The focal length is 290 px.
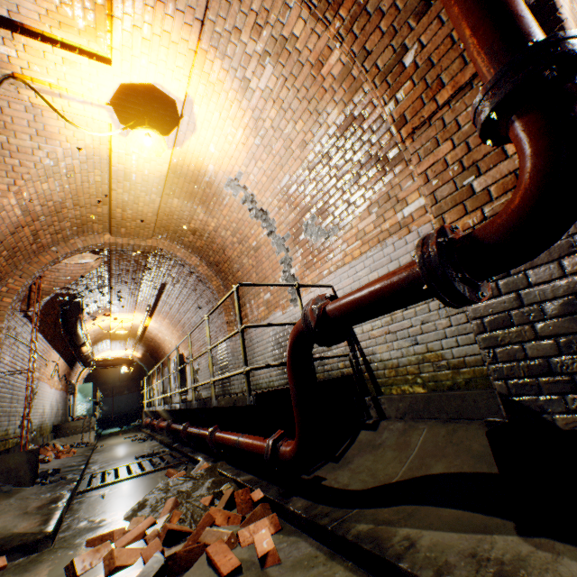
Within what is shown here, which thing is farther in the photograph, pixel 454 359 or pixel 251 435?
pixel 251 435

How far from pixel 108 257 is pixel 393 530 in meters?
8.14

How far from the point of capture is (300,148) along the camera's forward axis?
393cm

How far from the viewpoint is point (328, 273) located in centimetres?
413

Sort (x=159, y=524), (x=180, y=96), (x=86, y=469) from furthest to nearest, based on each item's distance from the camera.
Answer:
(x=86, y=469) > (x=180, y=96) > (x=159, y=524)

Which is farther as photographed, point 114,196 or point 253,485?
point 114,196

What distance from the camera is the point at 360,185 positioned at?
3.51 meters

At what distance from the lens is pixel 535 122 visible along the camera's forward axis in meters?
1.02

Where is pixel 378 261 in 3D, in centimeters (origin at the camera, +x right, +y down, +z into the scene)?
(105, -31, 338)

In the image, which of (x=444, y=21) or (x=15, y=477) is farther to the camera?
(x=15, y=477)

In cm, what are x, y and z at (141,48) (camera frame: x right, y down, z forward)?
(-161, -262, 315)

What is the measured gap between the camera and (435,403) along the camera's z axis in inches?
105

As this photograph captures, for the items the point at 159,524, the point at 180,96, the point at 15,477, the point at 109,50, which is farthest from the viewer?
the point at 15,477

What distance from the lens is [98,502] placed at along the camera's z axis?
3.71 metres

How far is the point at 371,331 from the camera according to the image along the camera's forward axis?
3469 millimetres

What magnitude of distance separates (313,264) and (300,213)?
820 millimetres

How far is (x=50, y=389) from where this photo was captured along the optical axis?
34.8 ft

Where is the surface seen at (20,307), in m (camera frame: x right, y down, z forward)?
(-5.79, 0.42, 6.22)

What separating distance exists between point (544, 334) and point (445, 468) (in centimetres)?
121

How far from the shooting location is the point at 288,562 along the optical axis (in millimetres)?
1793

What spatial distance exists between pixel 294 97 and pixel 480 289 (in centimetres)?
334

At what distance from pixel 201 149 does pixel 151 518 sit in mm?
4727

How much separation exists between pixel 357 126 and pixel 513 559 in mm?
3675
